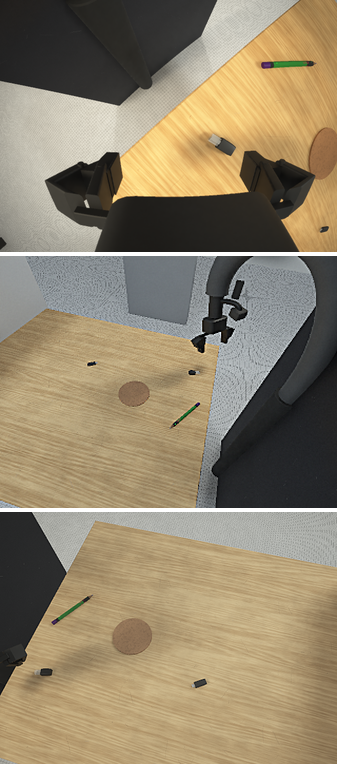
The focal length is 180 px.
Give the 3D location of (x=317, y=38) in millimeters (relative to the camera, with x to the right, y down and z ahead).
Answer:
(299, -175, 228)

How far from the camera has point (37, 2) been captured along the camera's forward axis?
0.522 ft

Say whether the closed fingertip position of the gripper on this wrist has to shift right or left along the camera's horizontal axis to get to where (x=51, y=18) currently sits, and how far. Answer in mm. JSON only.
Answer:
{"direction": "left", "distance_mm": 207}

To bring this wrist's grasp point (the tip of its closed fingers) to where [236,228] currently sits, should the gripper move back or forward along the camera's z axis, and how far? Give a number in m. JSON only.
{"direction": "back", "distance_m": 0.084}

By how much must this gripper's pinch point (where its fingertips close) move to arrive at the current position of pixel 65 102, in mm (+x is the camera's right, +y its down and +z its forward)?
(-750, -199, 970)

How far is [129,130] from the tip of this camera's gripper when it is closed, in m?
1.02

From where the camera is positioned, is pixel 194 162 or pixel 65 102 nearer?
pixel 194 162

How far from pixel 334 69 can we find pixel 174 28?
610mm

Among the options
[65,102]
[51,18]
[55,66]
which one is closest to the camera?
[51,18]

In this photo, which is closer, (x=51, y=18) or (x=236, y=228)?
(x=236, y=228)

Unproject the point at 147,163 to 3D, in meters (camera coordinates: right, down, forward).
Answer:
(-0.029, 0.052, 0.235)

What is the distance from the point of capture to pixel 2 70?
7.66 inches

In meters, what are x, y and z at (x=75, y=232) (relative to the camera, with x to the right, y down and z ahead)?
(-0.800, 0.908, 1.159)

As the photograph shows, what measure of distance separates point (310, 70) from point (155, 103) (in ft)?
3.10

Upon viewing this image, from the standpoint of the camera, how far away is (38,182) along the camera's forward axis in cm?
113.1

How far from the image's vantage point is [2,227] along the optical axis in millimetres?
1157

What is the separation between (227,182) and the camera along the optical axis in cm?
23.9

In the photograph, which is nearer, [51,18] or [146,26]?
[51,18]

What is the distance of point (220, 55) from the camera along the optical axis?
3.613 feet

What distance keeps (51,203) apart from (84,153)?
0.60 meters

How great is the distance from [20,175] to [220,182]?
169.3cm

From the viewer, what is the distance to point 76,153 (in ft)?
3.68

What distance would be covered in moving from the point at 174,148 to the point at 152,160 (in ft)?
0.11

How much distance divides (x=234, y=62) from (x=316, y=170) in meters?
0.25

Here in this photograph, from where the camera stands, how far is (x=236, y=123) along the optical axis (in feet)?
0.77

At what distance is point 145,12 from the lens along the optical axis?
1.350 ft

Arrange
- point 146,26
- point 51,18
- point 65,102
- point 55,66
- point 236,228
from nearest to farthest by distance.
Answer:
point 236,228, point 51,18, point 55,66, point 146,26, point 65,102
